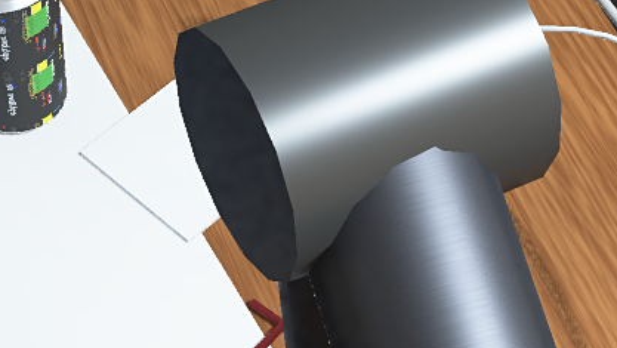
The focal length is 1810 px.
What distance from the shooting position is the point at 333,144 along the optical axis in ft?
1.54

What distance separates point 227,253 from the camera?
42.78 inches

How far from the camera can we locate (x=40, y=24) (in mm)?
1061

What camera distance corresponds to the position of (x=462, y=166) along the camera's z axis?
485 millimetres

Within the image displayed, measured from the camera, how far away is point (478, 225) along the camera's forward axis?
18.90 inches

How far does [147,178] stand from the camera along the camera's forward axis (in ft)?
3.65
